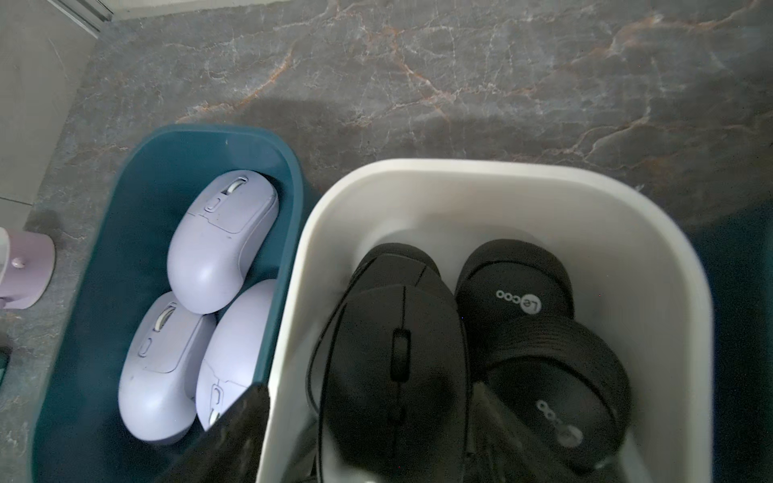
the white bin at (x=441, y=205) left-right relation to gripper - right
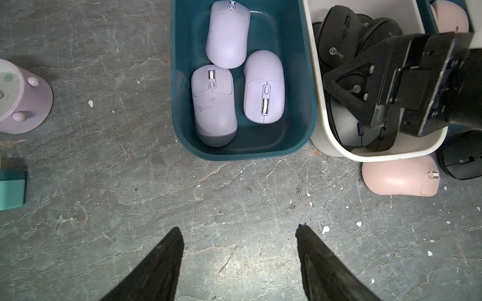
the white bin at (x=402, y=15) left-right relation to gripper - right
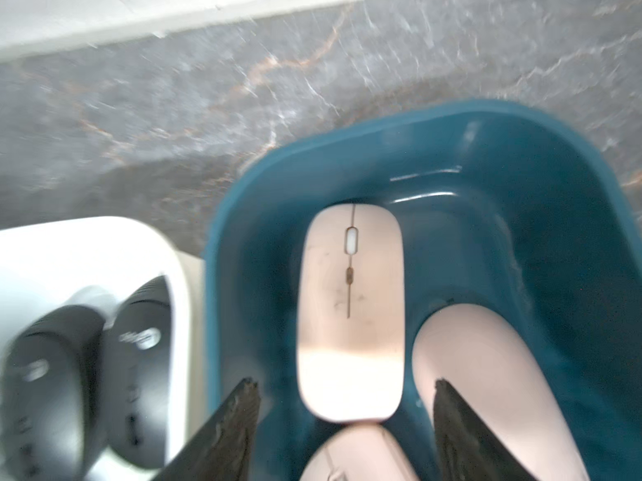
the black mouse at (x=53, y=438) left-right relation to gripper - left
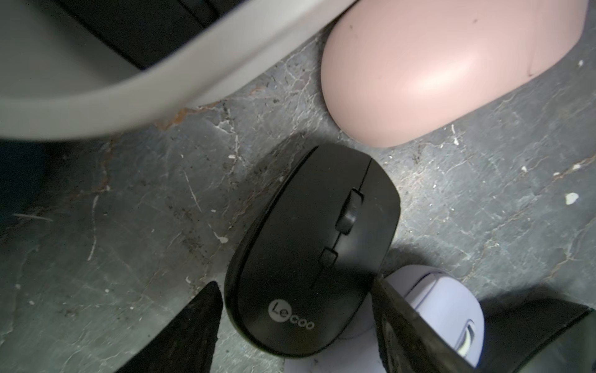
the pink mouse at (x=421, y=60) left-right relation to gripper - right
